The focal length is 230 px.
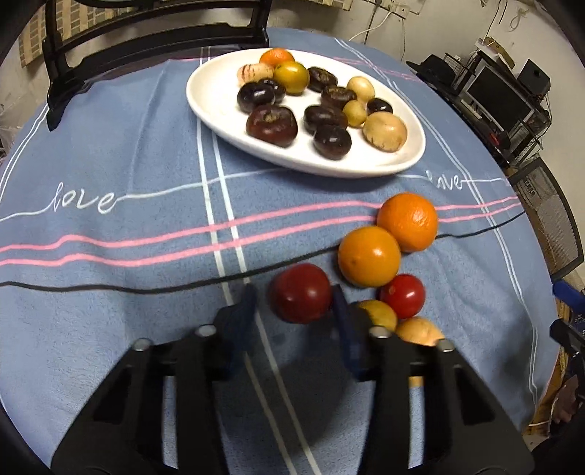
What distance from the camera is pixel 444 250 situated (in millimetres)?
168

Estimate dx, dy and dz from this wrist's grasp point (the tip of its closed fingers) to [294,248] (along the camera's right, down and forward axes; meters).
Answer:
(0.001, -0.024, 0.011)

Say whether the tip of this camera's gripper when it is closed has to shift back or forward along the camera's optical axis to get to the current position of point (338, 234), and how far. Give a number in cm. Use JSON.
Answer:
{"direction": "forward", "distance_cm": 2.4}

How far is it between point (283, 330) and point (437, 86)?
4.030ft

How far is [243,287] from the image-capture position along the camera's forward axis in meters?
0.12

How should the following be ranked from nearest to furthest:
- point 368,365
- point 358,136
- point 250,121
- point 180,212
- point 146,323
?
point 368,365
point 146,323
point 180,212
point 250,121
point 358,136

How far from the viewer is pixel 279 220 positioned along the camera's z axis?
5.84 inches

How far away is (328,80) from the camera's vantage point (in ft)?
0.74

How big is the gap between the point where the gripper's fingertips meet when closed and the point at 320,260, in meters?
0.03

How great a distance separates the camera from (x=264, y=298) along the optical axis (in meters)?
0.12

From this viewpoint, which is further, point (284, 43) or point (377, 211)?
point (284, 43)

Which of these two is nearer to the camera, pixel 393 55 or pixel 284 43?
pixel 284 43

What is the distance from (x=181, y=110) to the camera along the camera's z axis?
0.594ft

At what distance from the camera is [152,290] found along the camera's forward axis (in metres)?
0.11

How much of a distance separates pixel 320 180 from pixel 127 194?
0.494 ft

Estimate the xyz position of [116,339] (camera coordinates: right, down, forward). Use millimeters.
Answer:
(-99, 61, 86)

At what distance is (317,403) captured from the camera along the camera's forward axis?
9.9 cm

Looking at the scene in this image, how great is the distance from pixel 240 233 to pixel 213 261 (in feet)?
0.08

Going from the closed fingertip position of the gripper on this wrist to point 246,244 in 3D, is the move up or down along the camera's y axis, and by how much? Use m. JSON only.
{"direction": "up", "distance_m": 0.027}

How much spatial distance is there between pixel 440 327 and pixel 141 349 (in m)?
0.19

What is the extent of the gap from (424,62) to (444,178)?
1.13 m

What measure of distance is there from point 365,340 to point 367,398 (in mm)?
70

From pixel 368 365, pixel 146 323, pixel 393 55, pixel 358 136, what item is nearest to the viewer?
pixel 368 365

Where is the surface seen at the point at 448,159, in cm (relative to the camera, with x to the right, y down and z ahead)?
(21.4, -9.9, 24.1)

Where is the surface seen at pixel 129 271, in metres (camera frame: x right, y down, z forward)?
(-0.099, 0.024, 0.109)

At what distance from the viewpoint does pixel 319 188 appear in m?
0.17

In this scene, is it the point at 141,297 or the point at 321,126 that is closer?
the point at 141,297
